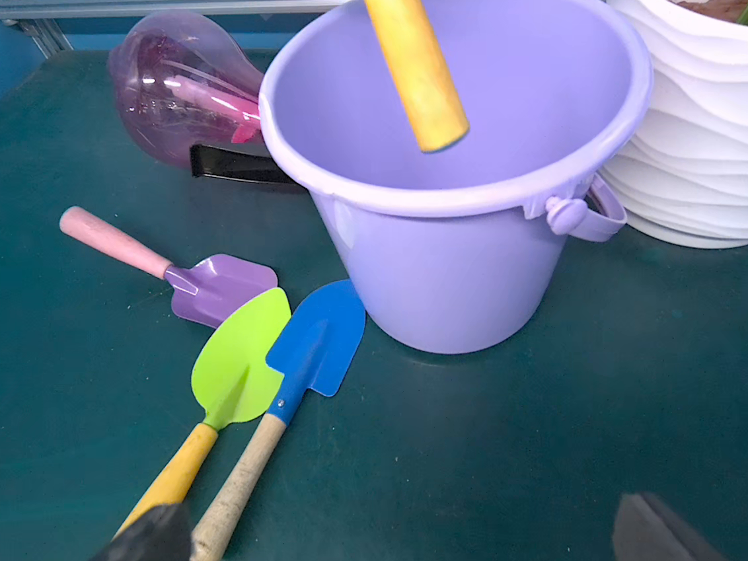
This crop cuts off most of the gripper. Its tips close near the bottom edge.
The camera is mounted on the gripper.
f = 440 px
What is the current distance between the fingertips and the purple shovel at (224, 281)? 14.1 inches
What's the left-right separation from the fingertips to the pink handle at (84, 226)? Left 10.9 inches
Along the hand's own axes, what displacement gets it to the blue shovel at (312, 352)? Left 2.4 inches; down 4.6 inches; forward 9.4 inches
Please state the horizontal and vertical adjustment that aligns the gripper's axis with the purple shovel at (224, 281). Left 6.0 inches; down 3.6 inches
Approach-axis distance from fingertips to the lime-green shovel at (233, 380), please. 8.8 inches
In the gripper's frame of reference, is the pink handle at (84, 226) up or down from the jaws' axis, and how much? Down 1.8 inches
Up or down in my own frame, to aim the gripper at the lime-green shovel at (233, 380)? Down
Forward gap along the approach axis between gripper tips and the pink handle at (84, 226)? 12.6 inches
